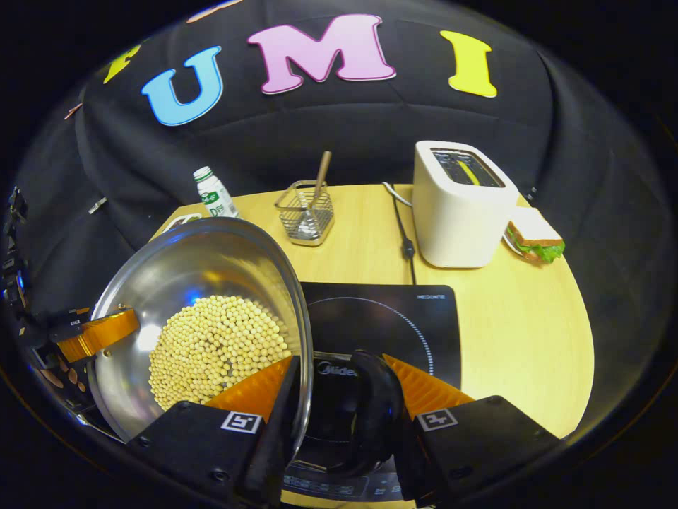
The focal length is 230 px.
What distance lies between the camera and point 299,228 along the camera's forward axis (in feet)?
1.391

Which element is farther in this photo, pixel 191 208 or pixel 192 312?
pixel 191 208

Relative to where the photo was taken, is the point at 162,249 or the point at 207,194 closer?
the point at 162,249

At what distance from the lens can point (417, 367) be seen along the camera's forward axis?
8.05 inches

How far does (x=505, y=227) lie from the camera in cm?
25.8

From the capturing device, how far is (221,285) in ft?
0.679

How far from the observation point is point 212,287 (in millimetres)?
209

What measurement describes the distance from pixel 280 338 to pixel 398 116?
670mm

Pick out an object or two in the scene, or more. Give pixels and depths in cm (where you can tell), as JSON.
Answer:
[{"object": "induction cooktop", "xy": [391, 317], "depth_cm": 25.6}, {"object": "sandwich", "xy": [536, 237]}, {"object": "wire utensil holder", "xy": [306, 212]}, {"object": "white toaster", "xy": [459, 205], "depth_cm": 24.5}]

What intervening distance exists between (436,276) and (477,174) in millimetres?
197

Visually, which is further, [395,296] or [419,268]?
[419,268]

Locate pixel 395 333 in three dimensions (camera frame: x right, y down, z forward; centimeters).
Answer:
(6.6, 10.2, 24.0)

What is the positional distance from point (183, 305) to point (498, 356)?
400 millimetres

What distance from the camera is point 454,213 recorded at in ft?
0.843

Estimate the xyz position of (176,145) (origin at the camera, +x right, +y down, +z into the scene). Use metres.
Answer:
(-0.568, -0.442, 0.550)

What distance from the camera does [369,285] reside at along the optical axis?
296 mm

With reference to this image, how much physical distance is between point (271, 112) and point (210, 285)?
61.9cm

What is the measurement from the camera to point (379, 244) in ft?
1.356
